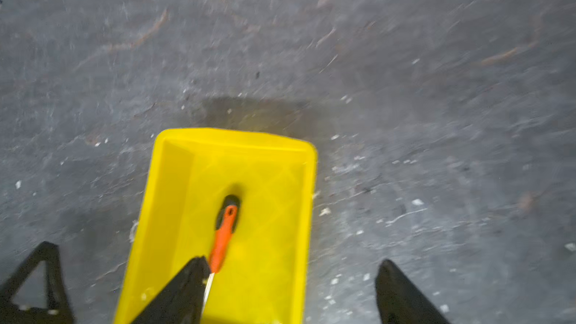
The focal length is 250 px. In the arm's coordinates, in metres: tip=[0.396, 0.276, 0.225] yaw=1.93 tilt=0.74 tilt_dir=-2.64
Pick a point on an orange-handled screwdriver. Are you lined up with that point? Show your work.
Orange-handled screwdriver: pixel (223, 240)
Going straight down, the gripper lands at: (315, 219)
Offset right in the picture ≈ -0.107 m
Offset up in the picture ≈ -0.020 m
Picture right, in the arm's axes = (cos(yaw), sin(yaw)) = (cos(1.93), sin(1.93)) = (-0.352, 0.936)
Picture up, in the arm's axes = (-sin(yaw), cos(yaw)) = (-0.936, -0.352)
Move = offset right · picture right + offset up · picture up = -0.107 · (-0.352, 0.936) + (-0.020) · (-0.936, -0.352) = (0.056, -0.093) m
Target = tip + move = (0.396, 0.276) + (0.056, -0.093) = (0.452, 0.183) m
Distance to move = √(0.056² + (-0.093)²) = 0.109 m
Lined up (within 0.02 m)? 0.109 ≥ 0.02, so no
